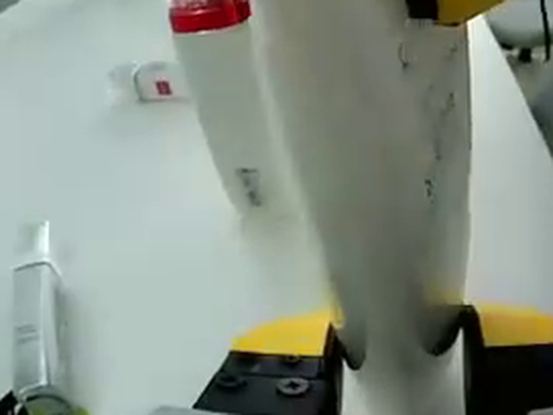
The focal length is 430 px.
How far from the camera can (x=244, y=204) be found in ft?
0.794

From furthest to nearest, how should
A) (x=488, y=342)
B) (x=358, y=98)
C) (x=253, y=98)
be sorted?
1. (x=253, y=98)
2. (x=488, y=342)
3. (x=358, y=98)

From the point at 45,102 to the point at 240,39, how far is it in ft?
1.221

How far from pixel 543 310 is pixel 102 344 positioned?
0.222 metres

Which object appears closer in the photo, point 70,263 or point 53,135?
point 70,263

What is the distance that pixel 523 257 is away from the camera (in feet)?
0.635

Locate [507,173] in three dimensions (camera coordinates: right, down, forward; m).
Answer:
(0.139, -0.017, 0.235)

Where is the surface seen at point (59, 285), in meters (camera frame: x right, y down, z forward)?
(-0.139, 0.055, 0.248)

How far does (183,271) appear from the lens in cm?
24.0

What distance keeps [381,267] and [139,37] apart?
1.772ft

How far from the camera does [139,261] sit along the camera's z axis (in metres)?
0.251

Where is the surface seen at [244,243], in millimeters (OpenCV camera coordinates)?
(-18, 20, 246)

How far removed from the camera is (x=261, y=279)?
0.742ft

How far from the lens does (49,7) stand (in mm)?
831

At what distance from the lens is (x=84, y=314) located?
23.0 centimetres

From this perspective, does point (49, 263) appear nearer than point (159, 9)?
Yes

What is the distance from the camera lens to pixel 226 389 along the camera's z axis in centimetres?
8.4

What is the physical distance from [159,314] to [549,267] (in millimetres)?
202

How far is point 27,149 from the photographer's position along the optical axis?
37.2 centimetres

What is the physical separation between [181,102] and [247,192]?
0.176 m

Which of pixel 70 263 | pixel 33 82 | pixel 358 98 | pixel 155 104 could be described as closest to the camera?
pixel 358 98

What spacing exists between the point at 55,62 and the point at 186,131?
338 mm

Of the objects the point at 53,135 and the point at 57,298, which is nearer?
the point at 57,298
